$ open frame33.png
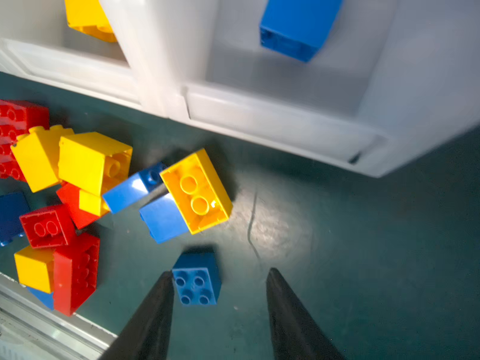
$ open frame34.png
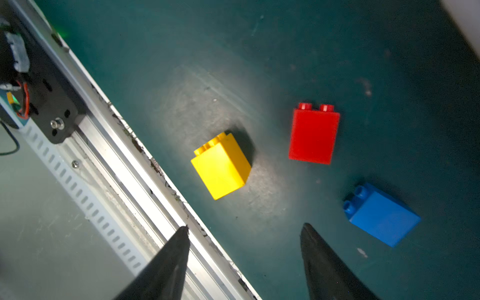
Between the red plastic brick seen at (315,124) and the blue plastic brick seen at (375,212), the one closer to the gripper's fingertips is the red plastic brick.
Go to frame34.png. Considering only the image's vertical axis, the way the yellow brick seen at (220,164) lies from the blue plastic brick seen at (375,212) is up.
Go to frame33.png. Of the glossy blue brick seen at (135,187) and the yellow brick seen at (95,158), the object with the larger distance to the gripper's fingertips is the yellow brick.
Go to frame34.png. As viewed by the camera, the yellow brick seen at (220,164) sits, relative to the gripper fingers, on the left.
